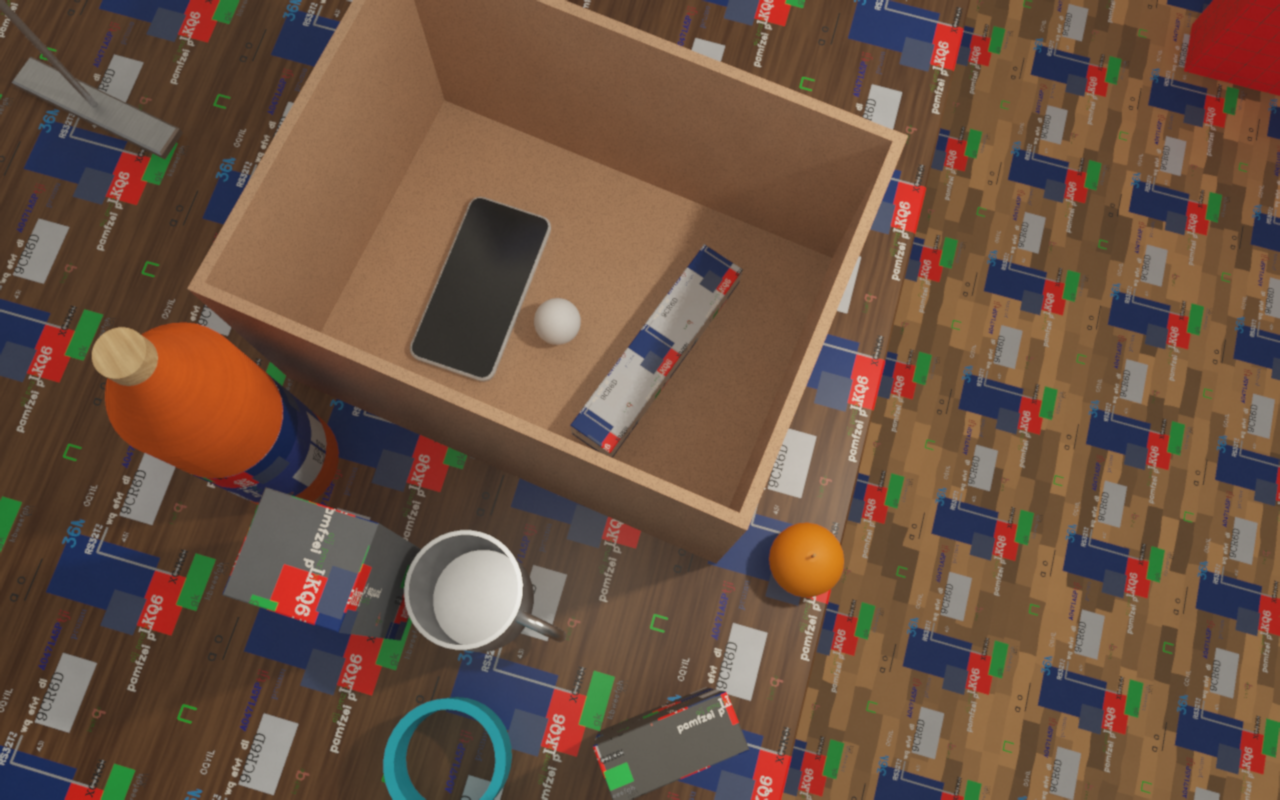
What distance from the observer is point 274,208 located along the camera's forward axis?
2.481 feet

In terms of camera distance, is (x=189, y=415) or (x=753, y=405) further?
(x=753, y=405)

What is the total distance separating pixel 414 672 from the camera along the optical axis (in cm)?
86.0

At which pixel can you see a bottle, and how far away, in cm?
[213,412], 65.7 cm

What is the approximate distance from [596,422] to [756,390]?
0.146 metres

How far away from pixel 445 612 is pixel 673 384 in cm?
26.9

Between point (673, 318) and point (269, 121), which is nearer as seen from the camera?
point (673, 318)

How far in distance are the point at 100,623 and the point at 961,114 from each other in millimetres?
1507

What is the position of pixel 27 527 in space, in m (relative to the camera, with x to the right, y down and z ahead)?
(-0.507, 0.106, 0.882)

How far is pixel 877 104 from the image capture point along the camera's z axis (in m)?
0.993

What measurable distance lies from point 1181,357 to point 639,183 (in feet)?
3.743

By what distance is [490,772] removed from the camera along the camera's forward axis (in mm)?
842

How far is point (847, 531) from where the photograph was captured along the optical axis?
5.318 ft

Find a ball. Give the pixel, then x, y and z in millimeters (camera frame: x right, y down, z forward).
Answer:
(557, 321), at (-69, -66, 891)

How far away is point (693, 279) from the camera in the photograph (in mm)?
907

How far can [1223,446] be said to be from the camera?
166.5 cm

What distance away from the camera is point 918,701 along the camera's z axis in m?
1.562

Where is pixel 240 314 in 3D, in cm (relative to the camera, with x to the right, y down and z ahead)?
(-26.7, -5.7, 71.2)

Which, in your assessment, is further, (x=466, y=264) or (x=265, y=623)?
(x=466, y=264)
